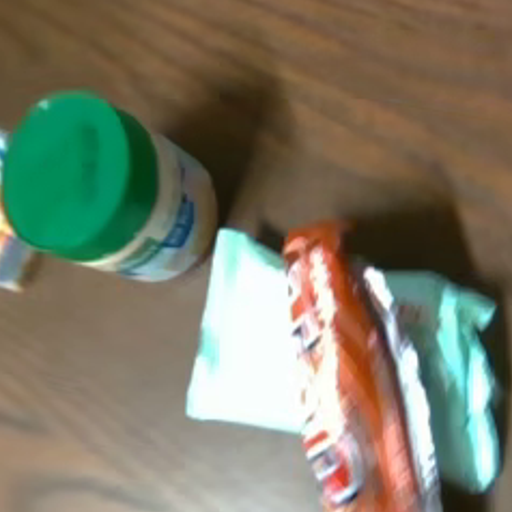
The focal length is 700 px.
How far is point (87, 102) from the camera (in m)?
0.27
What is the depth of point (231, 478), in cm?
32.5
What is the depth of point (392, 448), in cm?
24.3
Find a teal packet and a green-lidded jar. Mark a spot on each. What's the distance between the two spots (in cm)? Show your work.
Teal packet: pixel (246, 377), depth ~ 30.0 cm
Green-lidded jar: pixel (106, 188), depth ~ 26.5 cm
Gap across the image ~ 9.1 cm
Depth gap = 30.0 - 26.5 = 3.5 cm
Straight-line distance = sqrt(gap across the image**2 + depth gap**2) = sqrt(9.1**2 + 3.5**2) = 9.7 cm
